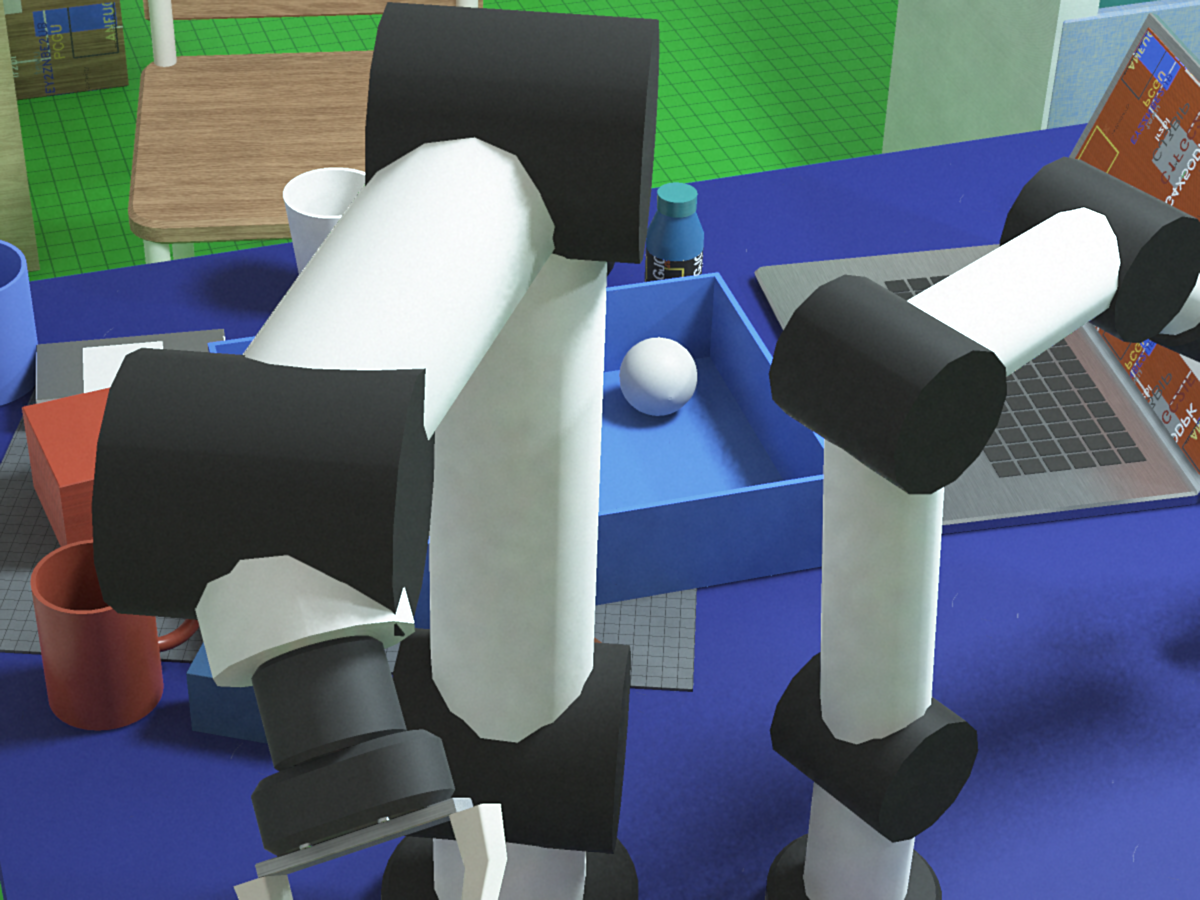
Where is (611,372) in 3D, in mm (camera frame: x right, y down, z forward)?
(9, -58, 1740)

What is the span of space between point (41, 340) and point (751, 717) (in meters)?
0.66

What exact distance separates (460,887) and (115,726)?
0.963ft

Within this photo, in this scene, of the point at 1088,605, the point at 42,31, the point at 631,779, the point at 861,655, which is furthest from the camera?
the point at 42,31

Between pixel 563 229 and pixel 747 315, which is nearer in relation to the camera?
pixel 563 229

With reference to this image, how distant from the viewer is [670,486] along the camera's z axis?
162.7 cm

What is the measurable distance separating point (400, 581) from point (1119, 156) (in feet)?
3.41

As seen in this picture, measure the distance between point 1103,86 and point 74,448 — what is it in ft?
5.21

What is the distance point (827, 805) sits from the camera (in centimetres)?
122.6

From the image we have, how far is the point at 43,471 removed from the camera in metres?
1.55

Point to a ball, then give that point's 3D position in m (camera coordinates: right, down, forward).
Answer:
(658, 376), at (0.042, -0.053, 1.658)

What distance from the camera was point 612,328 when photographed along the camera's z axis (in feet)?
5.64

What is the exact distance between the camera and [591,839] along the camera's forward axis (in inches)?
46.59

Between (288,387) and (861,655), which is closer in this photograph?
(288,387)

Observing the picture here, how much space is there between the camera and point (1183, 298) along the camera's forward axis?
4.098ft

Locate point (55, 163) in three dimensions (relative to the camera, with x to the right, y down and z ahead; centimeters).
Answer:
(-85.2, -44.8, 362.4)

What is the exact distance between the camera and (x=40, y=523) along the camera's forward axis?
5.185 ft

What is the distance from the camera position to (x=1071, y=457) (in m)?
1.65
